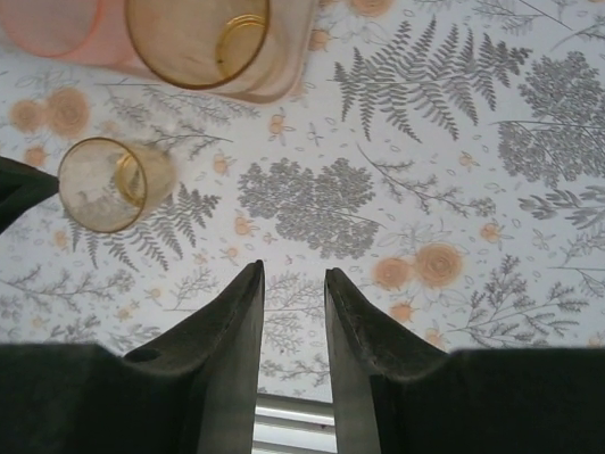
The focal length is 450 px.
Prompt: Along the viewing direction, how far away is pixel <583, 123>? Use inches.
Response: About 14.2 in

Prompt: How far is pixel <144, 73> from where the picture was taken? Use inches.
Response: About 15.5 in

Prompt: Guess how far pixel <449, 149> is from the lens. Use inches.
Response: About 14.8 in

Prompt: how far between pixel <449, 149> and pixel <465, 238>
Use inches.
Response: About 3.1 in

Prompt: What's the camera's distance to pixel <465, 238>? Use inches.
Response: About 15.3 in

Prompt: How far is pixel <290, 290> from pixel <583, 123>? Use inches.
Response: About 11.2 in

